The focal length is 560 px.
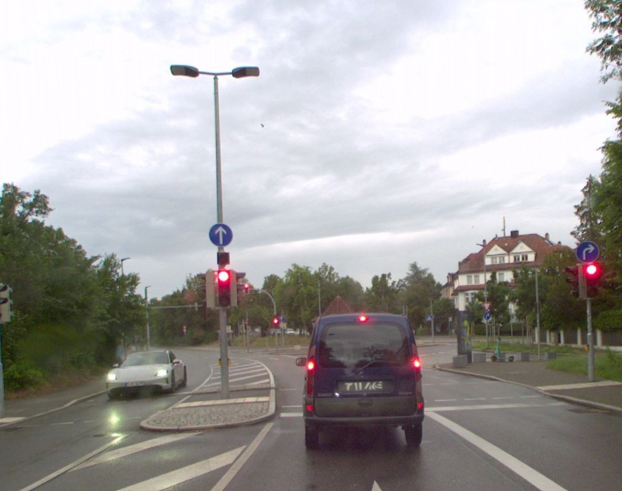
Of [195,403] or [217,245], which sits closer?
[195,403]

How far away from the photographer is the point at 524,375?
17133 millimetres

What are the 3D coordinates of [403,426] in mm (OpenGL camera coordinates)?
(1275, -2427, -7260)

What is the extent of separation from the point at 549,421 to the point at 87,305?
2058 centimetres

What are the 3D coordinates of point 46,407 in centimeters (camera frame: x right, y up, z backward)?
(-725, -444, -1542)

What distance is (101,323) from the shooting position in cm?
3317

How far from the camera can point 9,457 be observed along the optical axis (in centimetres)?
812

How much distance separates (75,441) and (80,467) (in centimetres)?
233

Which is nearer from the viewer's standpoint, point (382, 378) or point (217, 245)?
point (382, 378)

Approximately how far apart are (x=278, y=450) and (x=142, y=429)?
3701mm

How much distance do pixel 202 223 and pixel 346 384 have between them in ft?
27.2

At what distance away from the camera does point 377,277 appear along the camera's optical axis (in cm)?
7815

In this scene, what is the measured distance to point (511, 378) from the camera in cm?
1656

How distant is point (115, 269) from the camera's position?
41.1 m

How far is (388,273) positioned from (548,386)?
64582mm

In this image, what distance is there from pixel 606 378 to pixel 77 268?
23.7 meters

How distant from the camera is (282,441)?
7.94 metres

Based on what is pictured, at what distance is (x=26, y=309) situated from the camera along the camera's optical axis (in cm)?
2072

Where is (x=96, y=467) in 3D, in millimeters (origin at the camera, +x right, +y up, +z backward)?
(-2690, -2779, -6911)

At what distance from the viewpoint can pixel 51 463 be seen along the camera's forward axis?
24.3ft

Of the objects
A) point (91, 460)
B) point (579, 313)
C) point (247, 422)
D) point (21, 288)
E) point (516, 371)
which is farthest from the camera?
point (579, 313)

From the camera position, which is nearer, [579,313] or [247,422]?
[247,422]

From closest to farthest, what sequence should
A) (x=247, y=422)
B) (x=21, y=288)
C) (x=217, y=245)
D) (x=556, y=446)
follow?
(x=556, y=446) < (x=247, y=422) < (x=217, y=245) < (x=21, y=288)
